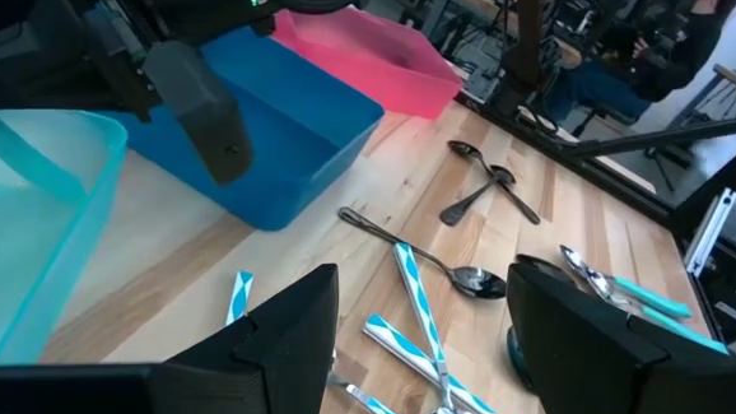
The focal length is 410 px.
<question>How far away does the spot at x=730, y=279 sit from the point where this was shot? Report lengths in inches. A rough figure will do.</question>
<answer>Maybe 27 inches.</answer>
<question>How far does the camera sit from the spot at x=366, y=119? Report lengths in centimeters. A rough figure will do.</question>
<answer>Its depth is about 44 centimeters.</answer>
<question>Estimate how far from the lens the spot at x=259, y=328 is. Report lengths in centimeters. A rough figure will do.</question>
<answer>Somewhere near 7 centimeters.</answer>
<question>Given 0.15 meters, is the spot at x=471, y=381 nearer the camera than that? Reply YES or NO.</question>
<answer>NO</answer>
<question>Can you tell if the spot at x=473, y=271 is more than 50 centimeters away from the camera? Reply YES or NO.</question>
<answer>NO</answer>
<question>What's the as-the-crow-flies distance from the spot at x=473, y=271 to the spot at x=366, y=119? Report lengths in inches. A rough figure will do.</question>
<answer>approx 8 inches</answer>
